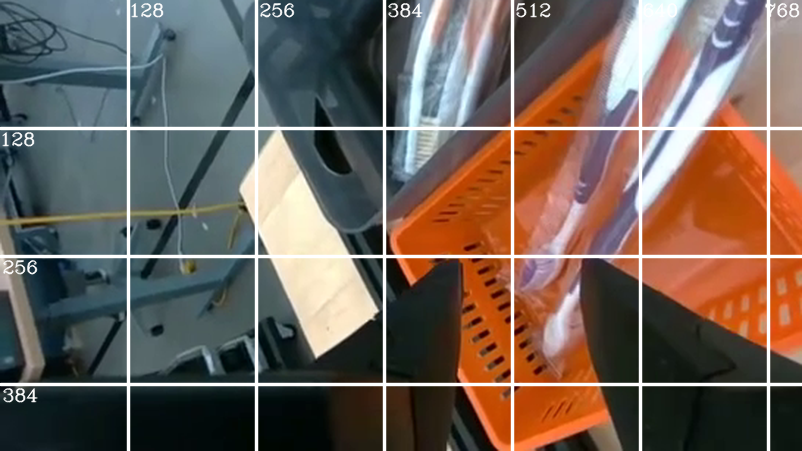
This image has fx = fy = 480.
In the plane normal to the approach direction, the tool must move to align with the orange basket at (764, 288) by 98 mm to the right and 38 mm down.
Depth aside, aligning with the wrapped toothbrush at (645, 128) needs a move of 46 mm to the right and 22 mm up.
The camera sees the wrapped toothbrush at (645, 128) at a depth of 155 mm.
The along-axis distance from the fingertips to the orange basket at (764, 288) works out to 56 mm.
